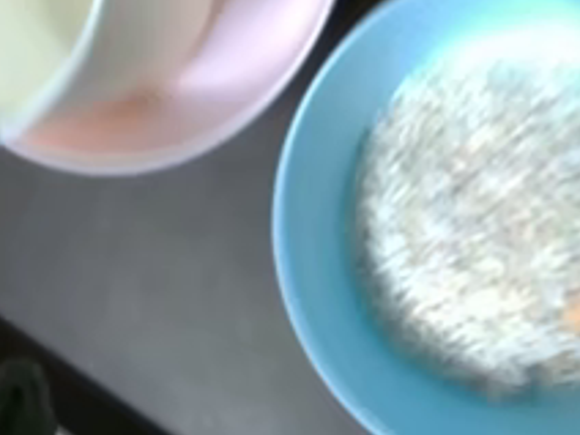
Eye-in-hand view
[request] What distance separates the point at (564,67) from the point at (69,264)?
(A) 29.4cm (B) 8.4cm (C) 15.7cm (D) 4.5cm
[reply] (C)
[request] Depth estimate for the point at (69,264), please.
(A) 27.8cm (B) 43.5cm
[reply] (A)
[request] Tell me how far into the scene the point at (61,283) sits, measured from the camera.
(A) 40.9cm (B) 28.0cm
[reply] (B)
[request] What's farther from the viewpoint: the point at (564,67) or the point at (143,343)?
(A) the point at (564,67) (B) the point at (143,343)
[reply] (B)
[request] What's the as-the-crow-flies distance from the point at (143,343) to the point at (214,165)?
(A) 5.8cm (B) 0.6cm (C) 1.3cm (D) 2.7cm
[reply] (A)
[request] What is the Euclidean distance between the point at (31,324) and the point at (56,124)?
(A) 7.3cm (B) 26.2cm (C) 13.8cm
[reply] (A)
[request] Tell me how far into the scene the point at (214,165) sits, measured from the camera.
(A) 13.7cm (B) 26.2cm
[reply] (B)
